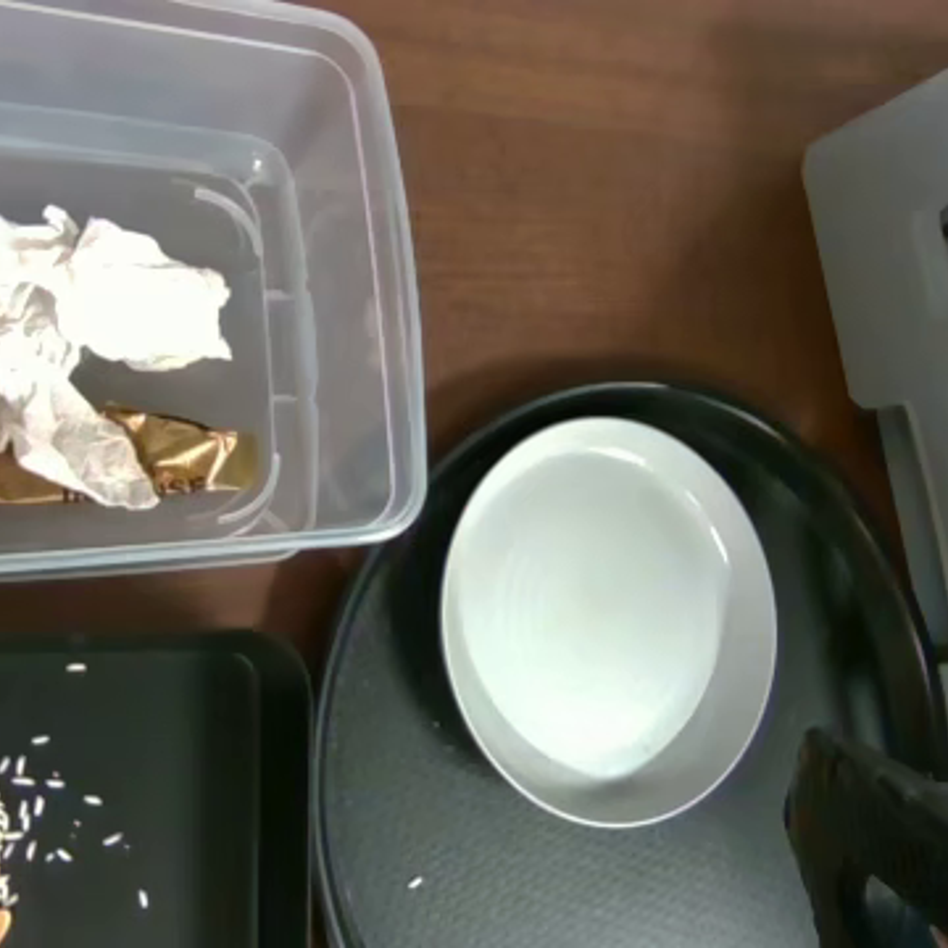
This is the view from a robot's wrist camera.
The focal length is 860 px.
(1) Compute the lateral displacement of the napkin @ 38,330 from the center of the fingertips.
Solution: Left by 125 millimeters.
